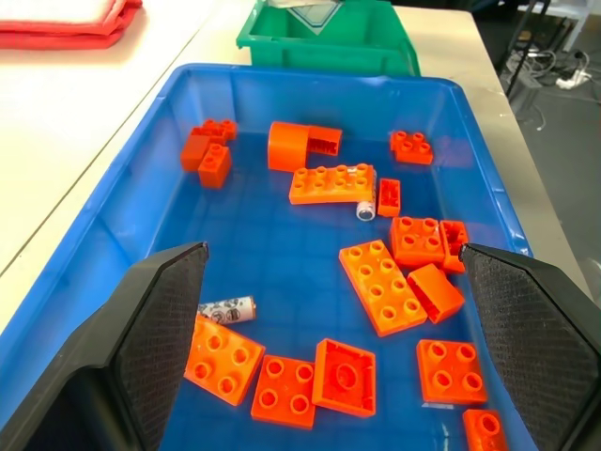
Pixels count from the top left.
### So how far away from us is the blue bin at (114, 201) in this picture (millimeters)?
Depth: 204 millimeters.

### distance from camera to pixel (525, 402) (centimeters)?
The depth is 7.2 centimeters.

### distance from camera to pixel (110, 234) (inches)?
Estimated at 7.9 inches.

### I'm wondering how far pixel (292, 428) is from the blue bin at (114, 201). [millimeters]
152 millimeters

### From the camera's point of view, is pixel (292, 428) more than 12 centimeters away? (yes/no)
yes

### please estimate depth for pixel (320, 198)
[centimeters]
26.4 centimeters.

